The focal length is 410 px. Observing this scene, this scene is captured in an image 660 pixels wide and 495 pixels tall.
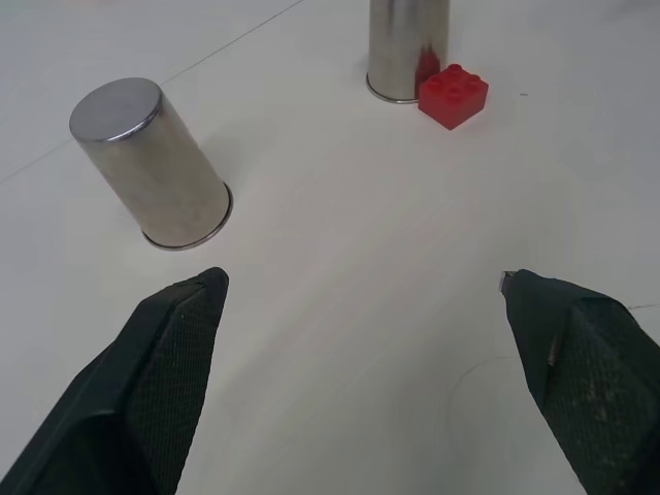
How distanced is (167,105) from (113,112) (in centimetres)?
2.5

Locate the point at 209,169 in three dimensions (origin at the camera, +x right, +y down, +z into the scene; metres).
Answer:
(-0.069, -0.046, 0.235)

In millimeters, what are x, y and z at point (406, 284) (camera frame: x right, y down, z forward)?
(39, 18, 207)

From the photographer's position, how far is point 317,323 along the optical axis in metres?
0.20

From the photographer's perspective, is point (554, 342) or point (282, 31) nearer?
point (554, 342)

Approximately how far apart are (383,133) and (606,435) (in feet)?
0.75

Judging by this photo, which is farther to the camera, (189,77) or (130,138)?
(189,77)

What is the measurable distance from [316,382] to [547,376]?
0.403 feet

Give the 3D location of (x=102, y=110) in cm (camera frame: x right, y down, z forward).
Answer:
(-10.9, -6.6, 19.2)

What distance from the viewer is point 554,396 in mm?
77

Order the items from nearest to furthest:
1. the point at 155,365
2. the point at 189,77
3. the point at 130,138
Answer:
the point at 155,365 < the point at 130,138 < the point at 189,77

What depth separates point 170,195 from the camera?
21.5cm

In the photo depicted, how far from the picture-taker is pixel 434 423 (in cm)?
16.2

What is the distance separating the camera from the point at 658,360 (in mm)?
60

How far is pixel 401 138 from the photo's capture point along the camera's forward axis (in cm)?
26.2

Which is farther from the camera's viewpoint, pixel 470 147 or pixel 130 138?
pixel 470 147

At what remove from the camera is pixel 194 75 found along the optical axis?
0.33 meters

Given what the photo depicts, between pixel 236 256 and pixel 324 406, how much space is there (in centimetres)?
10.1

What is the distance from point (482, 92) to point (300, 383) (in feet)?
0.67

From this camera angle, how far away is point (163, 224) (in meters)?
0.23

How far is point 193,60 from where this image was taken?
34.6 centimetres

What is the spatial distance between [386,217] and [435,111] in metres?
0.09

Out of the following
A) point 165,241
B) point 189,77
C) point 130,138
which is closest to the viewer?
point 130,138
